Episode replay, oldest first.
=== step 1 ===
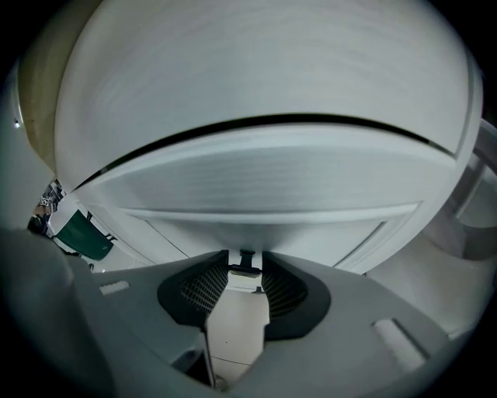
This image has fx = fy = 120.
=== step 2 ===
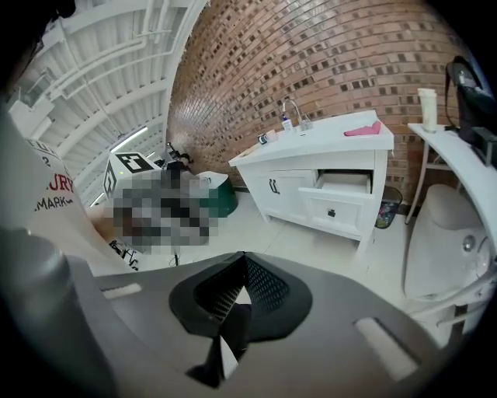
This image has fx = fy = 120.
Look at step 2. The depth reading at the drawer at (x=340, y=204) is 57.9 cm.
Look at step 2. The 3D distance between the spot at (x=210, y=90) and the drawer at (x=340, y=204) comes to 210.7 cm.
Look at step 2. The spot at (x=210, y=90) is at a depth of 135.9 cm.
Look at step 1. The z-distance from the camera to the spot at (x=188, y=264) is 7.0 cm.
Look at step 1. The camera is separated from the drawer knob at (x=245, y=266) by 10.6 cm.
